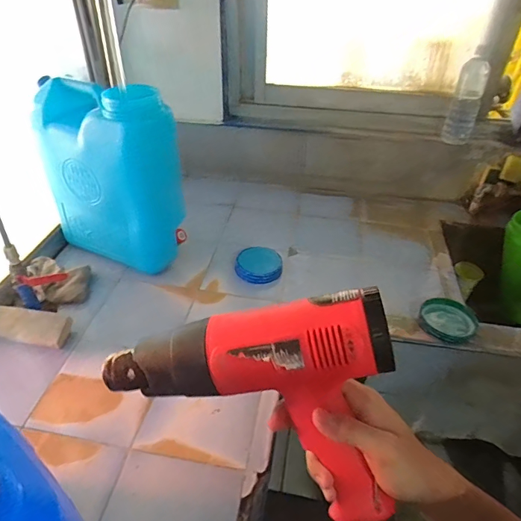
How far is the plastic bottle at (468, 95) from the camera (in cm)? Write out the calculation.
Endpoints: (483, 45), (452, 144)
Actual span ≈ 32.3 cm
Span in the image = sqrt((483 - 452)^2 + (144 - 45)^2) = 104 px
Focal length ≈ 420 px
Depth = focal length * actual span / span in the image = 420 * 32.3 / 104 = 130.4 cm
